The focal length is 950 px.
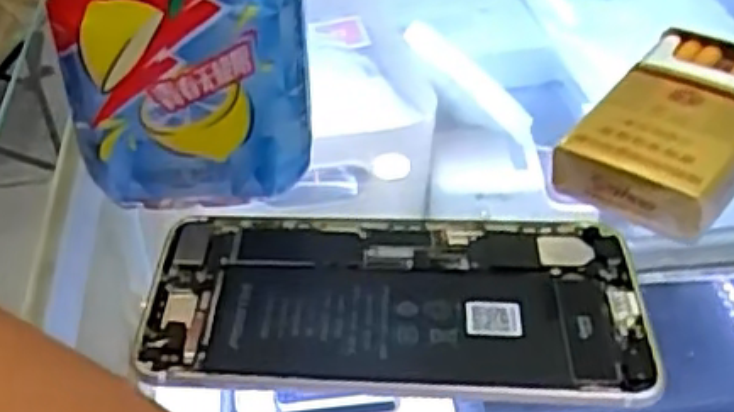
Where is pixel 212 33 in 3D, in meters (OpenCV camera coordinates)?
(-0.050, -0.057, 0.304)

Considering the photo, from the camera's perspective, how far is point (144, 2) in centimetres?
29.4

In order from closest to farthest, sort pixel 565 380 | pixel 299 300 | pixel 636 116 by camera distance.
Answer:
1. pixel 565 380
2. pixel 299 300
3. pixel 636 116

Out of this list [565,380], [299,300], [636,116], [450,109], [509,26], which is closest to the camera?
[565,380]

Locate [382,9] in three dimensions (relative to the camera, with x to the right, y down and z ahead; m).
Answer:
(0.015, -0.194, 0.930)

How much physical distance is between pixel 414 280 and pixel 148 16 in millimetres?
123

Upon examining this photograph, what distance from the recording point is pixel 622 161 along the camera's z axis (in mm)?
337

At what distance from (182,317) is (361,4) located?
647mm

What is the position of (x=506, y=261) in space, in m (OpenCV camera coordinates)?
(0.046, 0.018, 0.326)

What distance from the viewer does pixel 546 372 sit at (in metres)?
0.282

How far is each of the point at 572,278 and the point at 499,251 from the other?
26mm

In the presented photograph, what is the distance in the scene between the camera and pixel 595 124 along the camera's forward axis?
0.348 meters

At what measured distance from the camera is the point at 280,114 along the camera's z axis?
33.2 centimetres

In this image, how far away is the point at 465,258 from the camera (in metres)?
0.325

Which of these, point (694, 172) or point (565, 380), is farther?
point (694, 172)

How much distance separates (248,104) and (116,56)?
0.157ft

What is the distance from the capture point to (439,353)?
29.2 cm

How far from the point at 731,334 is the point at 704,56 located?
12.81 inches

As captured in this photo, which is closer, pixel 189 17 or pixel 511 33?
pixel 189 17

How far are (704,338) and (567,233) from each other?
0.362 metres

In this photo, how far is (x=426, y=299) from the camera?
0.311 meters

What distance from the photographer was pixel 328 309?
30.6 centimetres

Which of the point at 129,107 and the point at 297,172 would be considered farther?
the point at 297,172
